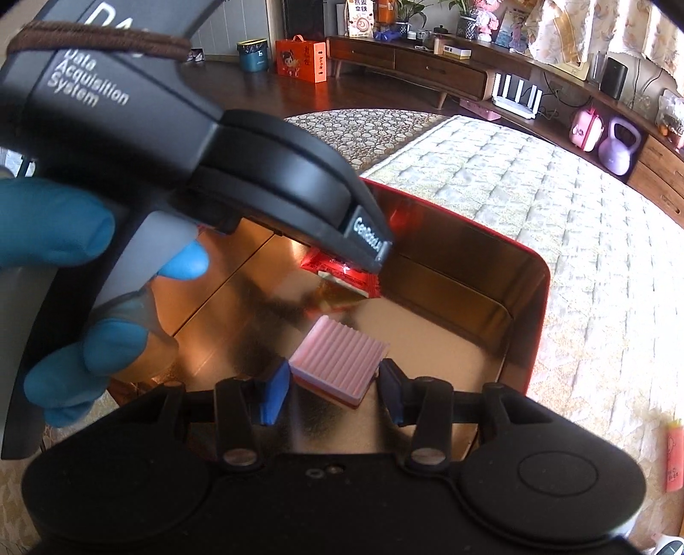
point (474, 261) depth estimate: 18 centimeters.
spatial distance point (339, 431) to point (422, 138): 34 centimeters.
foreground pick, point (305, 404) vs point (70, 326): Point (70, 326).
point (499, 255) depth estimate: 17 centimeters.
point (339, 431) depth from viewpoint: 16 centimeters.
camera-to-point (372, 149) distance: 34 centimeters.
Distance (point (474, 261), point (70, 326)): 20 centimeters.
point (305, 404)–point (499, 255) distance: 14 centimeters.
